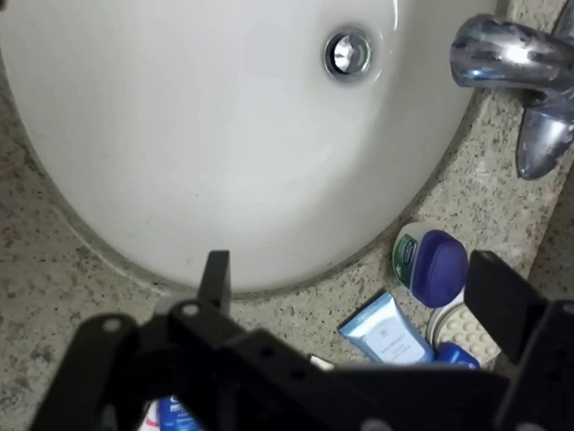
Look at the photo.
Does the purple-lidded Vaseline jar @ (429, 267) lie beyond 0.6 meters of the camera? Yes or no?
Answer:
No.
